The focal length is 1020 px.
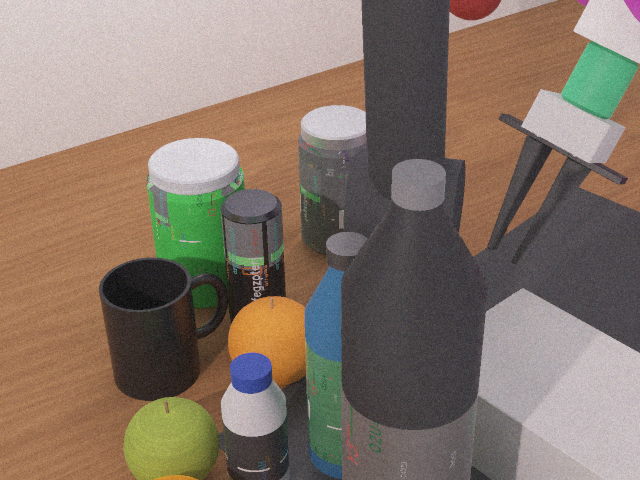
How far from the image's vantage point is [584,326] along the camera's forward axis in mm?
828

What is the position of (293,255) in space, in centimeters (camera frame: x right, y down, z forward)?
(-2.7, 1.6, 104.9)

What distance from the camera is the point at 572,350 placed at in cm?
80.4

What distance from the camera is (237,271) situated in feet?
2.940

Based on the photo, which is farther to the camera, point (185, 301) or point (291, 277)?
point (291, 277)

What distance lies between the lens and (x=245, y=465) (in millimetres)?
760

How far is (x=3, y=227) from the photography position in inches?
43.38

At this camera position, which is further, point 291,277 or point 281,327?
point 291,277

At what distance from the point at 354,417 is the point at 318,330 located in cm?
9.6

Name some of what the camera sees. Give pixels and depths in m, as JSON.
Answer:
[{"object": "jar", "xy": [327, 169], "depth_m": 0.983}]

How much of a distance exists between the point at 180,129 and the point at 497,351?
2.010ft

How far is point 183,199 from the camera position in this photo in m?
0.906

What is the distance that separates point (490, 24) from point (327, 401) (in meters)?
0.935

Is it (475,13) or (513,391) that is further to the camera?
(475,13)

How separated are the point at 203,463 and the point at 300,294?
0.267 m

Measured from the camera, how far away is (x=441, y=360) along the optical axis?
0.595 meters

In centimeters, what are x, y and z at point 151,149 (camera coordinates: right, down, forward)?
(-20.4, -10.9, 123.9)

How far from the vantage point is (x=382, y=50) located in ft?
2.437
